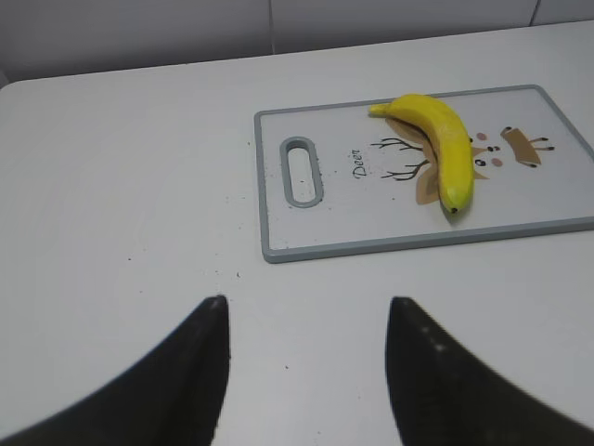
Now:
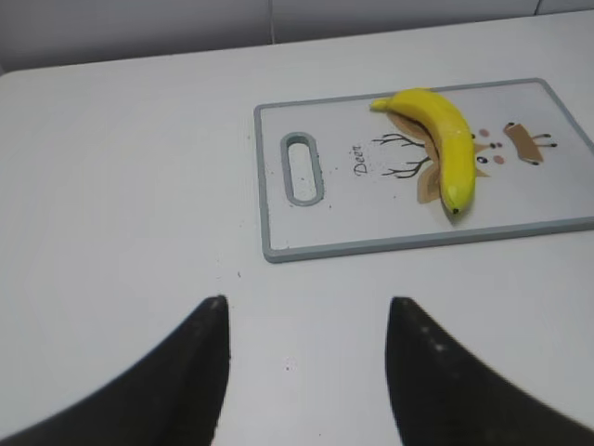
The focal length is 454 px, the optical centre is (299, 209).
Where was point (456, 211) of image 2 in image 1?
[454, 211]
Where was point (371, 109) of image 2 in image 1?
[370, 114]
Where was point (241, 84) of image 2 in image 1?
[242, 91]
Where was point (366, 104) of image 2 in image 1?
[364, 110]
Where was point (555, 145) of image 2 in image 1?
[552, 148]
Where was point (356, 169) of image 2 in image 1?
[355, 172]
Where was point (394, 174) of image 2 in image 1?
[393, 176]
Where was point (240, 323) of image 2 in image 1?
[239, 323]
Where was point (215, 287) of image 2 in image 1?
[215, 287]
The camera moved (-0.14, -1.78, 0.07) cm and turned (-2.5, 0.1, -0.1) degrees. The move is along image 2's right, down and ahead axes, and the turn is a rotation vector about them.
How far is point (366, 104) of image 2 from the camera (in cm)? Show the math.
In image 1: (364, 110)
Lens distortion: small
Without the rotation = (364, 110) rotated by (2.5, -0.1, 0.1) degrees = (364, 89)
Shift in y = 89 - 104 = -15 px
Pixels from centre = 89 - 209 = -120 px
Depth = (focal length × move down - pixels from centre × move ahead) / shift = (454 × (-1.78) - (-120) × 0.07) / (-15) = (-808.12 - (-8.4)) / (-15) = -799.72 / (-15) = 53.3 cm
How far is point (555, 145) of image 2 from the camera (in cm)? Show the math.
In image 1: (552, 148)
Lens distortion: small
Without the rotation = (552, 148) rotated by (2.5, -0.1, 0.1) degrees = (553, 128)
Shift in y = 128 - 145 = -17 px
Pixels from centre = 128 - 209 = -81 px
Depth = (focal length × move down - pixels from centre × move ahead) / shift = (454 × (-1.78) - (-81) × 0.07) / (-17) = (-808.12 - (-5.67)) / (-17) = -802.45 / (-17) = 47.2 cm
